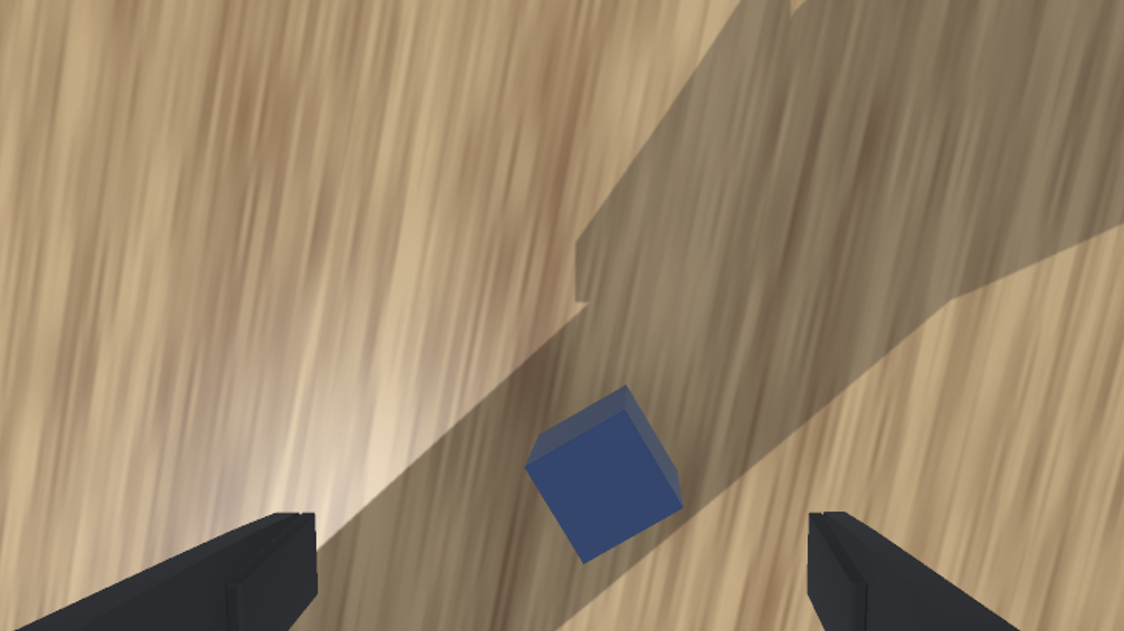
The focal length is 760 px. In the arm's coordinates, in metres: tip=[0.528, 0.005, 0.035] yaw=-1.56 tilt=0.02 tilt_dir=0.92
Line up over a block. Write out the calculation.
Block: at (605, 475)
Where the gripper would land: (586, 448)
Gap right in the picture ≈ 0.005 m
Gap up in the picture ≈ -0.007 m
Picture right, in the arm's axes = (cos(yaw), sin(yaw)) = (cos(-1.56), sin(-1.56)) = (0.011, -1.000)
Picture up, in the arm's axes = (-sin(yaw), cos(yaw)) = (1.000, 0.011)
Move = gap right × picture right + gap up × picture up = 0.005 × (0.011, -1.000) + (-0.007) × (1.000, 0.011) = (-0.007, -0.005) m
Goal = tip + move = (0.528, 0.005) + (-0.007, -0.005) = (0.521, 0.000) m
Distance to move = √((-0.007)² + (-0.005)²) = 0.009 m
Lined up before the move (within 0.02 m)? 0.009 < 0.02, so yes
